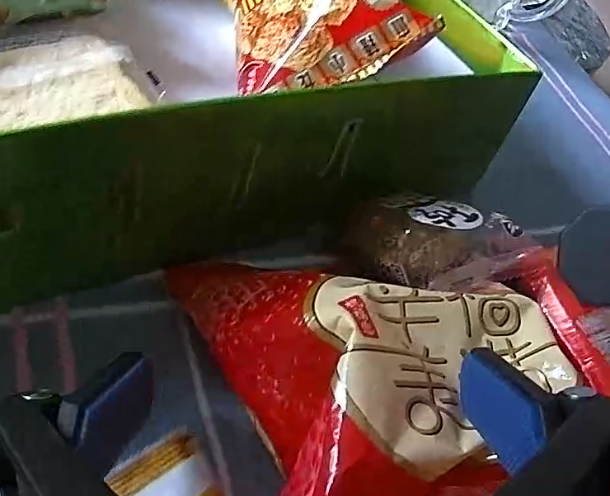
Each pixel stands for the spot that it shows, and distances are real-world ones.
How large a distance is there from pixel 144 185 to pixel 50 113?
0.201 ft

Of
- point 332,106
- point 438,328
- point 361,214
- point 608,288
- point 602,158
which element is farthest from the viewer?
point 602,158

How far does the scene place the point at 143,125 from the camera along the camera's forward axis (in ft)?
0.490

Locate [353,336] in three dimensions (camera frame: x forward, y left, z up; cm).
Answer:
(14.7, -1.1, -2.1)

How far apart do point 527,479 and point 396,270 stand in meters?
0.125

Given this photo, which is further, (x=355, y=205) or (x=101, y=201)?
(x=355, y=205)

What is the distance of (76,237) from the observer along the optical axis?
166mm

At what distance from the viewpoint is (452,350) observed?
0.502 ft

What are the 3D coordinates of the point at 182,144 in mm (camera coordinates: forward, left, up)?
(161, 33, 28)

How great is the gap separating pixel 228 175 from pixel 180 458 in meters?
0.082

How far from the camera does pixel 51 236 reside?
0.528 ft

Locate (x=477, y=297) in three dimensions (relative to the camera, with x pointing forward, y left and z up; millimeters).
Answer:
(168, -48, -14)

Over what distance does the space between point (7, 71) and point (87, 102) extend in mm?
36

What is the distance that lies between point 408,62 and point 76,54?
0.469 feet

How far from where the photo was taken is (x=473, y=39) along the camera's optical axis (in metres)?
0.250

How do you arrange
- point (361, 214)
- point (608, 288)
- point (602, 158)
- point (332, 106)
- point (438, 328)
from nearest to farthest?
point (608, 288)
point (438, 328)
point (332, 106)
point (361, 214)
point (602, 158)

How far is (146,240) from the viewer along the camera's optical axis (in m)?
0.184

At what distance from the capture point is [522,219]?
272 mm

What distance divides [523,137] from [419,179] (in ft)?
0.375

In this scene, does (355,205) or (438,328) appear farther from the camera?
(355,205)

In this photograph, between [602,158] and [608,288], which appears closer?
[608,288]

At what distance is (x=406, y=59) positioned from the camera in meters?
0.246

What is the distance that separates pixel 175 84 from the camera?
263 millimetres
